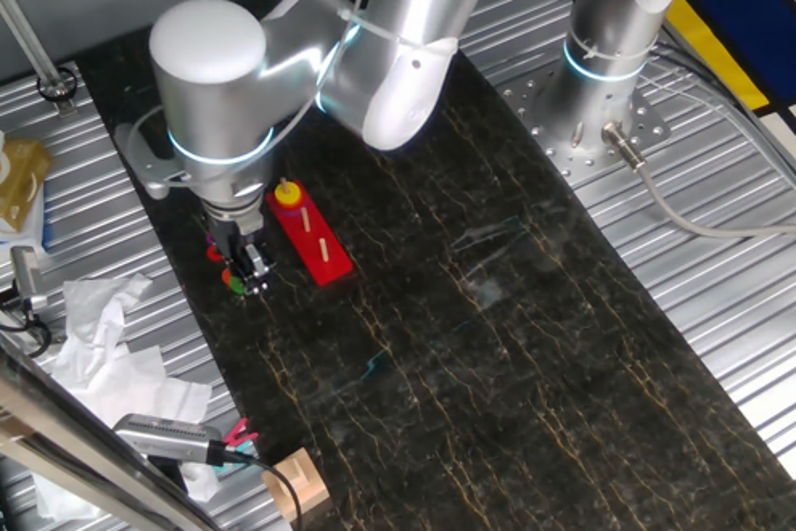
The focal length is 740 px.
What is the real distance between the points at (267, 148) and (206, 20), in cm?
18.4
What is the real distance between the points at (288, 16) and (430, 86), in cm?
14.0
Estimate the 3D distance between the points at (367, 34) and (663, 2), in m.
0.494
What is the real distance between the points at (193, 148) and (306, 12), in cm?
16.4
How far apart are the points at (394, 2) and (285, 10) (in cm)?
10.4
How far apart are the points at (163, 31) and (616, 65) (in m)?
0.679
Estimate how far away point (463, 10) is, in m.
0.645
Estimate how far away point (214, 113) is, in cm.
64.8
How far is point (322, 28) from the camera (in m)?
0.668
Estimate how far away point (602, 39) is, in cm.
101.9
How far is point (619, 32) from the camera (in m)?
0.999
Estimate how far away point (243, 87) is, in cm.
63.7
